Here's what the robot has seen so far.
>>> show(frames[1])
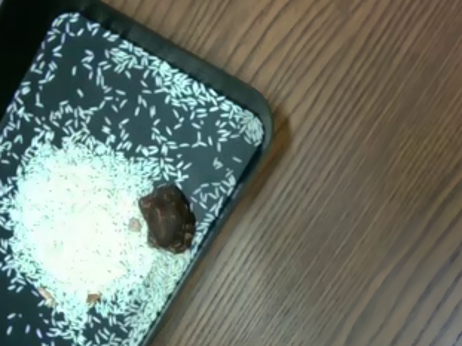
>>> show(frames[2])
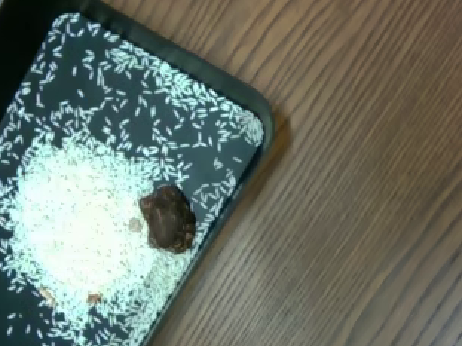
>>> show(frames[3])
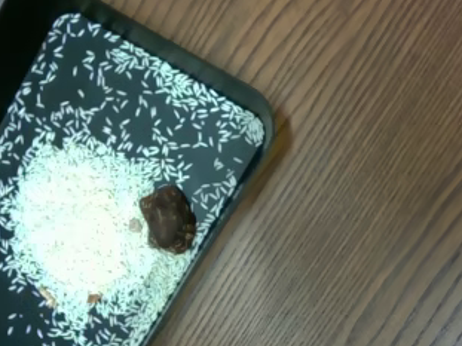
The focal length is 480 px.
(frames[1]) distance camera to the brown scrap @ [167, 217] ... 11.9 inches
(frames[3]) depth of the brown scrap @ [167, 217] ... 11.9 inches
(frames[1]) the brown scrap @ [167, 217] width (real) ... 1.2 inches
